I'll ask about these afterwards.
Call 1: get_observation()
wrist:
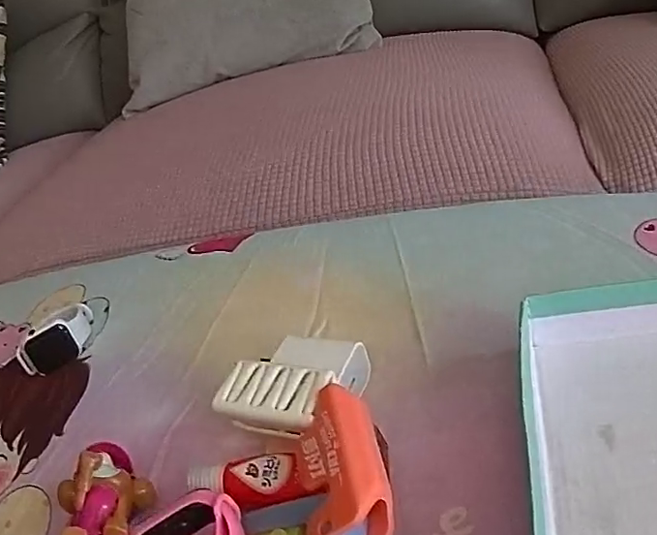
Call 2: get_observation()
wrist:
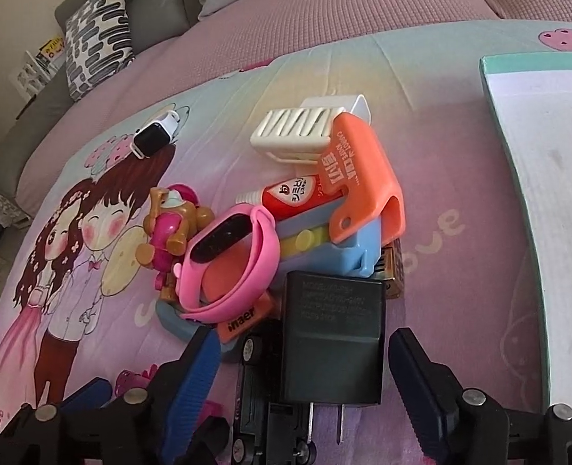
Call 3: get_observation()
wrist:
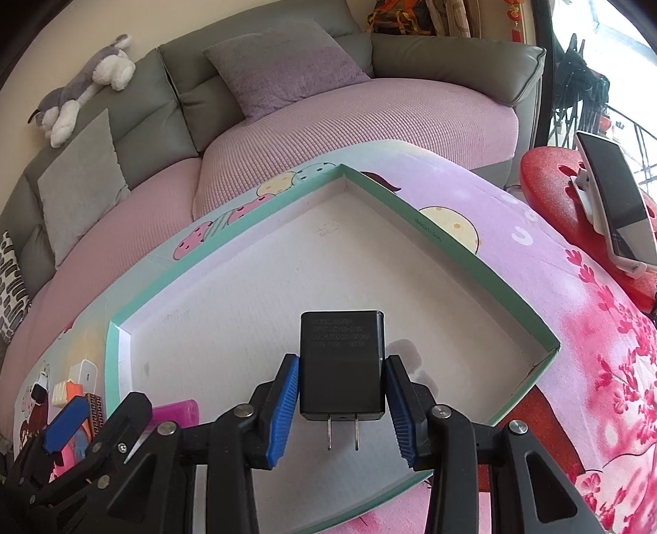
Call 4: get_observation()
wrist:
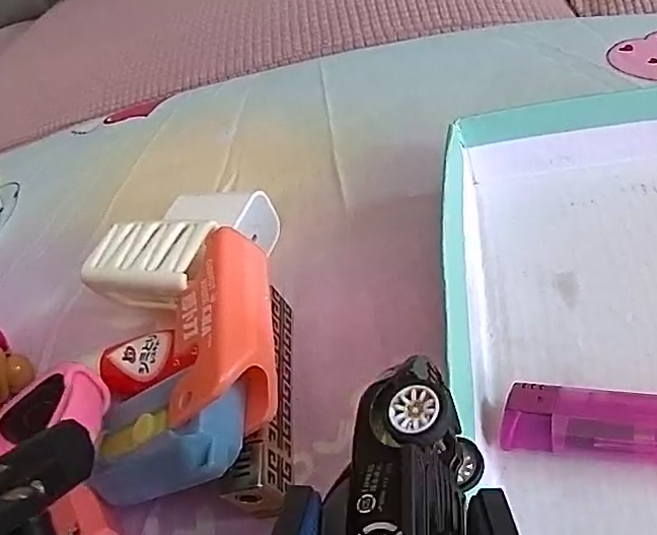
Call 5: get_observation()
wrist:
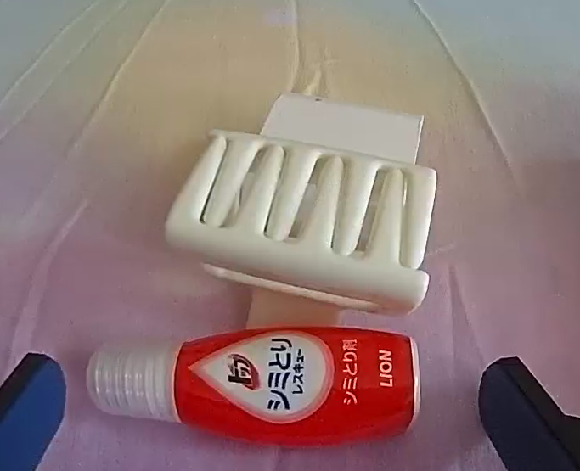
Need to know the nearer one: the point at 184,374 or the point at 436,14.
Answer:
The point at 184,374
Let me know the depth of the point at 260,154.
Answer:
0.107 meters
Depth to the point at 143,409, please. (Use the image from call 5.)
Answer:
0.110 meters
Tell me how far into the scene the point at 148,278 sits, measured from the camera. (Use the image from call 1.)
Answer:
0.447 meters
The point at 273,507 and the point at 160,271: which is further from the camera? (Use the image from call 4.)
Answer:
The point at 160,271
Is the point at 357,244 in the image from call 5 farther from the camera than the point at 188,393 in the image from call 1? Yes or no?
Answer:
No
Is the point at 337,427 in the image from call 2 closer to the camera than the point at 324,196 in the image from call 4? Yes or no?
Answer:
Yes
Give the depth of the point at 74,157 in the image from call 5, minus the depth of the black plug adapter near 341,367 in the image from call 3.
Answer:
0.051 meters
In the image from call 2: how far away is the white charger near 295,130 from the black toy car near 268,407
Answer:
0.136 meters
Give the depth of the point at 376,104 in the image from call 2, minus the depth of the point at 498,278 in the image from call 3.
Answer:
0.091 meters
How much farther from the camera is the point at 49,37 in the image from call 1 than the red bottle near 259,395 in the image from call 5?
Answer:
0.963 meters
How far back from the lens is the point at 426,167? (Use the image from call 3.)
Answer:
0.262 meters
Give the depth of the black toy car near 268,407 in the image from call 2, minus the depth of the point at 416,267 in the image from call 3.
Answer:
-0.063 meters
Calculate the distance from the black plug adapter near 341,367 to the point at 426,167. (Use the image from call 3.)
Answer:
0.238 meters
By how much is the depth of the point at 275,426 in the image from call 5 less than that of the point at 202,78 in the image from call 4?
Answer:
0.329 meters
